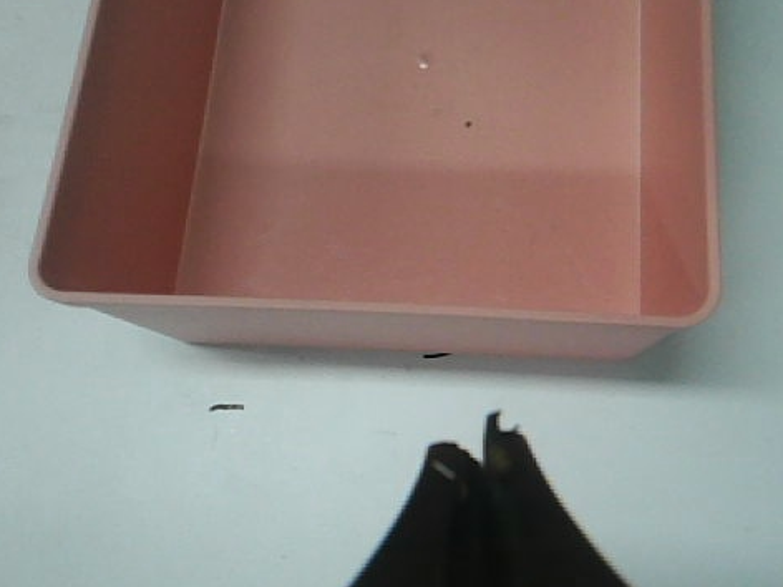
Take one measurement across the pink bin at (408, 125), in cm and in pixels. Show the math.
Physical size ≈ 23.5 cm
Edge pixels: (65, 129), (712, 129)
Apparent size = 712 - 65 = 647 px
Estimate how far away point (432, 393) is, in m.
0.372
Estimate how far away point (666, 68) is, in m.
0.359
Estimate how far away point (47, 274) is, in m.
0.290
